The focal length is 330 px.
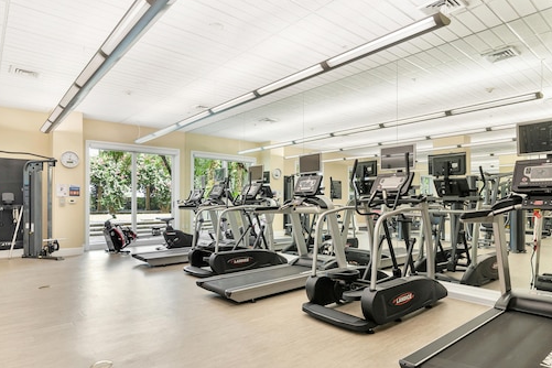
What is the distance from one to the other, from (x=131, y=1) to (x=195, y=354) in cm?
371

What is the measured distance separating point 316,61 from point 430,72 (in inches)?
81.1

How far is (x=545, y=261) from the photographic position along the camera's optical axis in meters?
5.81

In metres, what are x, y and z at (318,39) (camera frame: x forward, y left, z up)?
(4.63, -0.58, 1.96)

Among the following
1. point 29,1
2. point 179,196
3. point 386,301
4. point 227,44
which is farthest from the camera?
point 179,196

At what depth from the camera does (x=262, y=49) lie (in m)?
4.92

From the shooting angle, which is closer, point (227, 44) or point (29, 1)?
point (29, 1)

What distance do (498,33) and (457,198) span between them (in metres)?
2.31

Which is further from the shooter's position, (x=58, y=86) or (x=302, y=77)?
(x=58, y=86)

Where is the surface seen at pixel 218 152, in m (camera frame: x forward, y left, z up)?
(10.57, 1.82, 0.98)

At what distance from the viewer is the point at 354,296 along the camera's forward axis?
3582 mm

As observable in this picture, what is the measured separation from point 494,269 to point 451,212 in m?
1.40

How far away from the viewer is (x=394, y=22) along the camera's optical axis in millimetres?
4255

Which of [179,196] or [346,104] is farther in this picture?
[179,196]

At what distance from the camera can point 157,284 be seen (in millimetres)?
4853

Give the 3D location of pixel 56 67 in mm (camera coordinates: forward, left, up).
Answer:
(5503, 3591, 1893)

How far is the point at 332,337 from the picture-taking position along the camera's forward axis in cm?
295

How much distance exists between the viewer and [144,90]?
6.70 meters

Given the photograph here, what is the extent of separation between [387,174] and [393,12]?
1.91 meters

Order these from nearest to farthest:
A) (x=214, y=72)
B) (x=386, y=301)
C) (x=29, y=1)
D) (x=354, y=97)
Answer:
(x=386, y=301)
(x=29, y=1)
(x=214, y=72)
(x=354, y=97)

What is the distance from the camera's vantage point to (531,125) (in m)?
3.07

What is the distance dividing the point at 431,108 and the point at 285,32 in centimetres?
466

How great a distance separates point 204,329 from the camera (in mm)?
3141
